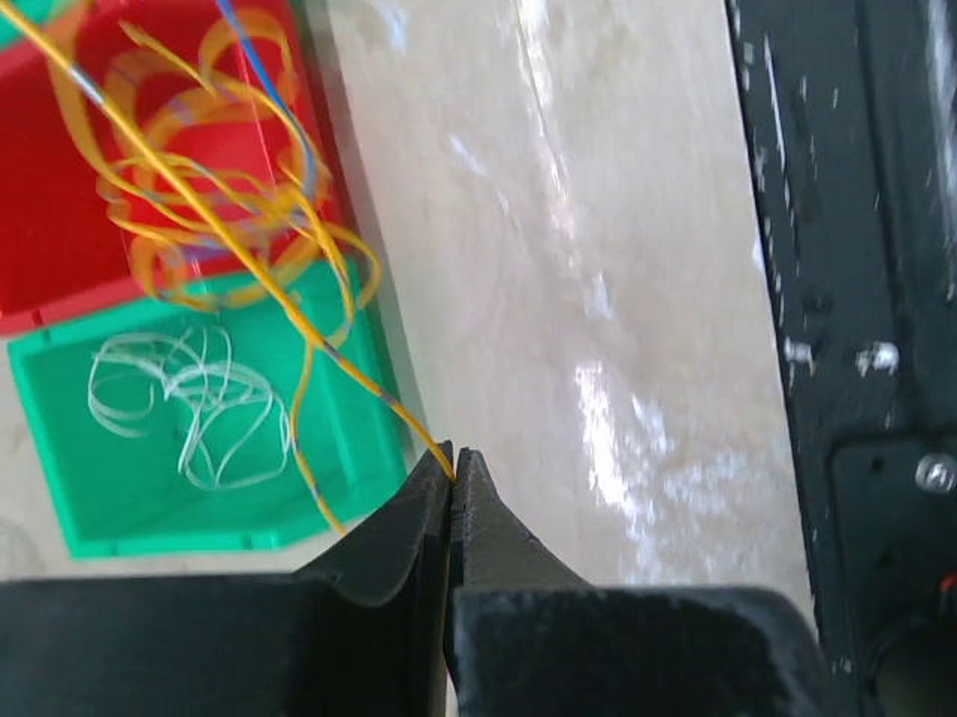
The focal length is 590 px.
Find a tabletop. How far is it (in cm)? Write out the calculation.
Position in the image: (597, 298)
Edge pixels: (386, 334), (764, 279)
Size in the image = √((764 − 386)² + (334 − 279)²) = 382 px
Actual size ≈ 17.9 cm
Depth = focal length × actual size / size in the image = 590 × 17.9 / 382 = 27.6 cm
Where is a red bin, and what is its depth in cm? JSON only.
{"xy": [45, 239], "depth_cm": 30.7}
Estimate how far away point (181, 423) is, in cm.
35.6
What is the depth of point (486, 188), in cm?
27.2
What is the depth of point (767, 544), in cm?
25.7
